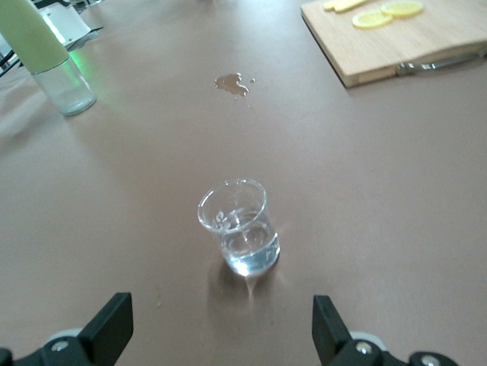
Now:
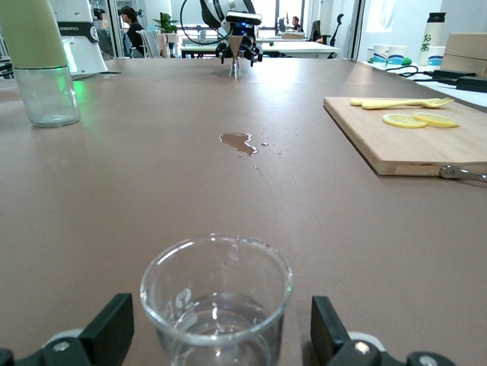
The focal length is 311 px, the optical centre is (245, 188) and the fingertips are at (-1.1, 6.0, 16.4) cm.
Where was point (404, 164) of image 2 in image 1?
[364, 73]
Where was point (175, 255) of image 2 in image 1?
[208, 198]
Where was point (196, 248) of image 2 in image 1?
[218, 191]
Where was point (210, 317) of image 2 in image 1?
[236, 222]
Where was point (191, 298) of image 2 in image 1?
[223, 215]
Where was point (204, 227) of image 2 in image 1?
[223, 170]
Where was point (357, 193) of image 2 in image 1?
[329, 110]
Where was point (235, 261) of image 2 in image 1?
[240, 192]
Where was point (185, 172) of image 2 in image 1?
[197, 127]
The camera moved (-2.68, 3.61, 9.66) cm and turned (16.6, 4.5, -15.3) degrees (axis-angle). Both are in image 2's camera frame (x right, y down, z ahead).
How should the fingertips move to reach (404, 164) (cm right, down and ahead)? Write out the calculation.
Same point in image 1: (364, 73)
Lens distortion: small
With the camera's turn undone = (364, 73) rotated by (-16.6, -4.5, 15.3) degrees = (345, 198)
Parallax in x = 345 - 404 = -59 px
Pixels from centre = 345 - 245 = 100 px
Depth = (focal length * move right - pixels from centre * move ahead) / parallax = (311 * (-2.68) - 100 * 9.66) / (-59) = (-833.48 - 966) / (-59) = -1799.48 / (-59) = 30.5 cm
Right of the camera = (x - centre x) * depth / focal length = (404 - 245) * 30.5 / 311 = 15.6 cm
Down from the camera = (y - centre y) * depth / focal length = (164 - 188) * 30.5 / 311 = -2.4 cm
Offset = (right, down, depth) - fingertips = (15.6, -2.4, 30.5) - (-1.1, 6.0, 16.4) = (16.7, -8.4, 14.1) cm
Is that point where the fingertips would close? no
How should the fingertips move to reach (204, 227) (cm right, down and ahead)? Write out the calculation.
Same point in image 1: (223, 170)
Lens distortion: small, but the shift is too small to rely on once the turn is undone
Estimated depth ≈ 23.2 cm
Right of the camera = (x - centre x) * depth / focal length = (204 - 245) * 23.2 / 311 = -3.1 cm
Down from the camera = (y - centre y) * depth / focal length = (227 - 188) * 23.2 / 311 = 2.9 cm
Offset = (right, down, depth) - fingertips = (-3.1, 2.9, 23.2) - (-1.1, 6.0, 16.4) = (-2.0, -3.1, 6.8) cm
Is that point where the fingertips would close? no
